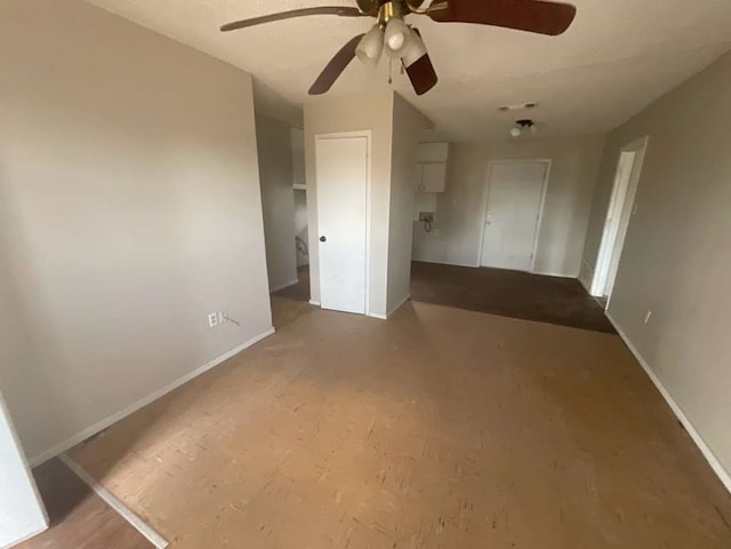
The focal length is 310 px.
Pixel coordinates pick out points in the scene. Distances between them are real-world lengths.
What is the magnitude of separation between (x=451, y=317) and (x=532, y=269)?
2.99 metres

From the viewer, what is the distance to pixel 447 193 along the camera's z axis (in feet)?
19.9

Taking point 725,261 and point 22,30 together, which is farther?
point 725,261

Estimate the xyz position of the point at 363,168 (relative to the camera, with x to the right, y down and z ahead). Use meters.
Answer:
(-0.02, -1.13, 3.26)

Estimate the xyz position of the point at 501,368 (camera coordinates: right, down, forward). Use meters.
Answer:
(1.16, 0.80, 2.61)

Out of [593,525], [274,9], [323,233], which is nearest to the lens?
[593,525]

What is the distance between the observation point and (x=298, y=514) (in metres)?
1.43

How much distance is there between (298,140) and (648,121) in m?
4.41

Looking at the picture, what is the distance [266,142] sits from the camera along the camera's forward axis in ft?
13.6

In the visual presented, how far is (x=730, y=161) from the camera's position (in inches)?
74.9

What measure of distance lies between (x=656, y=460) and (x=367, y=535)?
1.68 metres

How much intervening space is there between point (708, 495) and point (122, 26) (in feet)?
13.3

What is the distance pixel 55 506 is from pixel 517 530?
7.05 feet

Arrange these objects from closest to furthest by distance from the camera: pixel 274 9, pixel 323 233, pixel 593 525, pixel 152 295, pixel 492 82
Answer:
pixel 593 525, pixel 274 9, pixel 152 295, pixel 492 82, pixel 323 233

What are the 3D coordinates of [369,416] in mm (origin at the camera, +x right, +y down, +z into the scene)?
(27, 952, 2047)

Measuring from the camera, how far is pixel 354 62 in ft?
7.66

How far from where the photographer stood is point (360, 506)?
146cm

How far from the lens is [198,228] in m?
2.37

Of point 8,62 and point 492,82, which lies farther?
point 492,82

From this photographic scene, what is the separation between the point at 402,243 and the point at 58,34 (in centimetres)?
309

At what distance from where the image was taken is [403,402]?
2195mm

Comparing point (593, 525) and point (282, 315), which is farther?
point (282, 315)

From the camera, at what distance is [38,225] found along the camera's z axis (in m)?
1.56
